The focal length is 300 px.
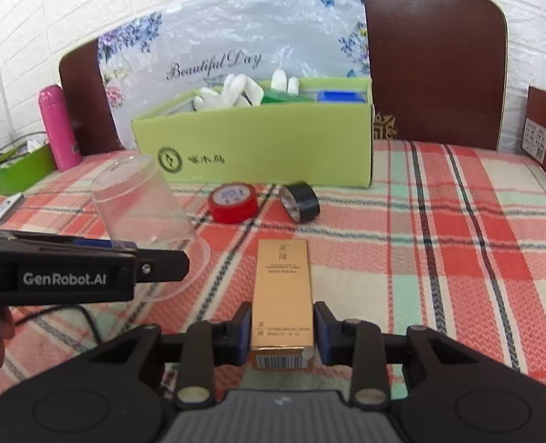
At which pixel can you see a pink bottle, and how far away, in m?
[59,129], 0.508 m

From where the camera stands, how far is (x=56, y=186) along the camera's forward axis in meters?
0.45

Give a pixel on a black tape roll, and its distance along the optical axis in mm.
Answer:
(300, 202), 248 mm

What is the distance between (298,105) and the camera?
0.26 m

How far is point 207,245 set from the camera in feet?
0.82

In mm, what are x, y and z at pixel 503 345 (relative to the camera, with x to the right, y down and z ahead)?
(142, 75, 133)

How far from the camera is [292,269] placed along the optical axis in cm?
14.6

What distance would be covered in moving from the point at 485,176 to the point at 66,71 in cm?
80.2

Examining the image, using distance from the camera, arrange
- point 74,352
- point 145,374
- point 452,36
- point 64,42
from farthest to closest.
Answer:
point 64,42
point 452,36
point 74,352
point 145,374

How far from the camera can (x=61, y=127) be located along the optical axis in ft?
1.67

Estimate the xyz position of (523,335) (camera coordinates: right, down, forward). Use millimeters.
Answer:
(162, 72, 133)

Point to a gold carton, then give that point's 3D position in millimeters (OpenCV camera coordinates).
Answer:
(283, 297), at (5, 34, 132)

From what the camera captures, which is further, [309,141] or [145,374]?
[309,141]

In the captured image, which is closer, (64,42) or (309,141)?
(309,141)

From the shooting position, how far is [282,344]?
0.366 feet

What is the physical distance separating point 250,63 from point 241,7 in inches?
3.64

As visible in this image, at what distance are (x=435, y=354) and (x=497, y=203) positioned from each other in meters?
0.27

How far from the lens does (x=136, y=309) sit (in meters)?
0.20

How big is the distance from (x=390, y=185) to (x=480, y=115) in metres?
0.22

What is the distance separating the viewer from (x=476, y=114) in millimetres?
348

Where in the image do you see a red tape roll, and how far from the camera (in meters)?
(233, 202), 0.271 meters
